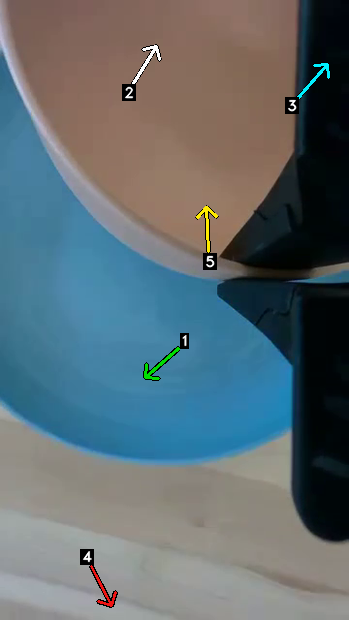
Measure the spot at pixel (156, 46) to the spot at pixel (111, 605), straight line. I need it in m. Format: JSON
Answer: {"value_m": 0.274}
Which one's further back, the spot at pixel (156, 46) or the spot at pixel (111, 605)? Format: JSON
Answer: {"value": "spot at pixel (111, 605)"}
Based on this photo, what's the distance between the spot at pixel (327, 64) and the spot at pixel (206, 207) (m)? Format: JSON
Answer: {"value_m": 0.081}
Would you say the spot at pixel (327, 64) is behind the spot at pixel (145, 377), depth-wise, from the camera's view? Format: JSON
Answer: {"value": false}
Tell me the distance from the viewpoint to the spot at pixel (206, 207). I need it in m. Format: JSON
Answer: {"value_m": 0.115}
